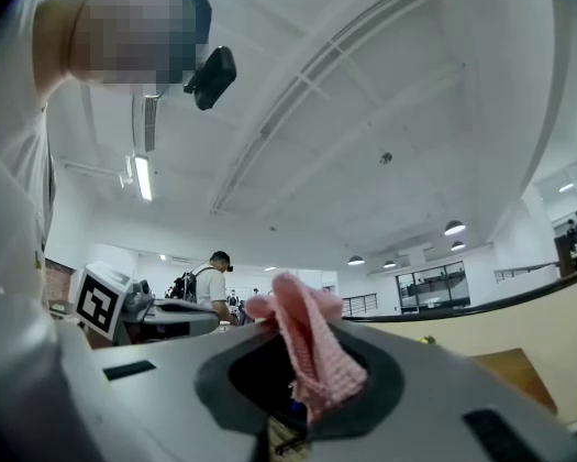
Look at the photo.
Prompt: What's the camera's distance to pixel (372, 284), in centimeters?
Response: 628.0

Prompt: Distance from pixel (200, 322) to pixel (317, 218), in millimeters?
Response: 4759

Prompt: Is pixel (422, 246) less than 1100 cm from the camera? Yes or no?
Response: yes

